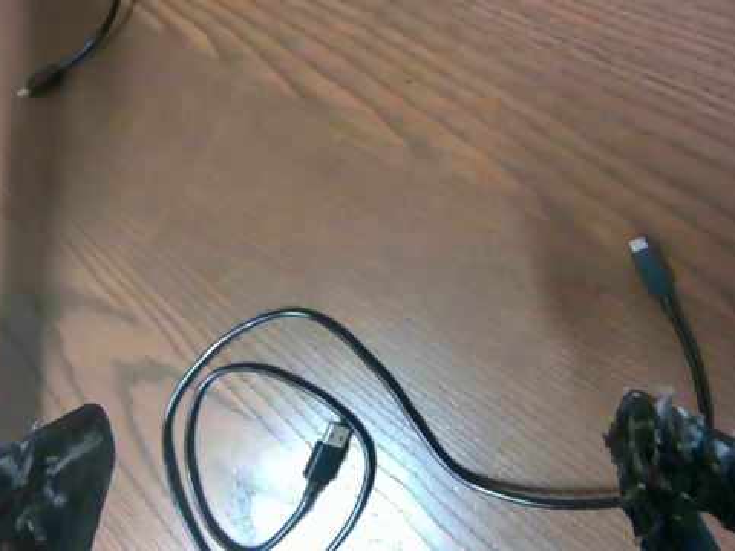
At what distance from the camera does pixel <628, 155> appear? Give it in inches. I'd say 10.0 in.
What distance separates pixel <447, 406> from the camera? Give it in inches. I'd estimate 10.2 in.
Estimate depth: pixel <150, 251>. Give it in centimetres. 33.2 cm, roughly.
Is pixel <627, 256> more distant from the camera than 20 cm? Yes.
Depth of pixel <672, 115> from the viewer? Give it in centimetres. It's about 25.0 cm away.
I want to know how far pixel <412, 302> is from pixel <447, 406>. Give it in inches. They're about 2.3 in apart.
